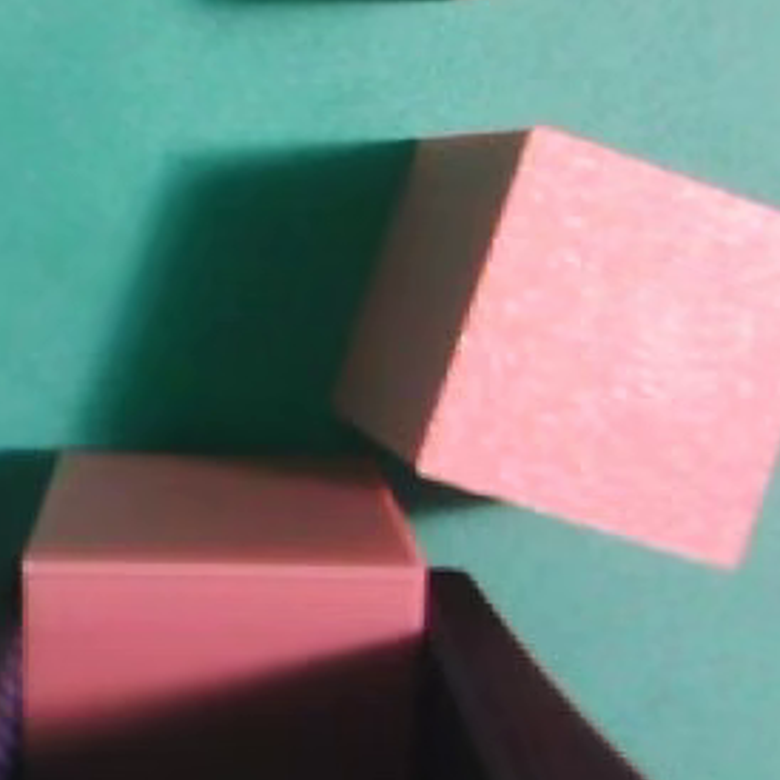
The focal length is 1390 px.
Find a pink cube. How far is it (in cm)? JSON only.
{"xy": [587, 334], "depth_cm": 11.5}
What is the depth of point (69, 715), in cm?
10.6
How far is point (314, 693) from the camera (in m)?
0.106
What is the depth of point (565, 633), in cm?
14.9
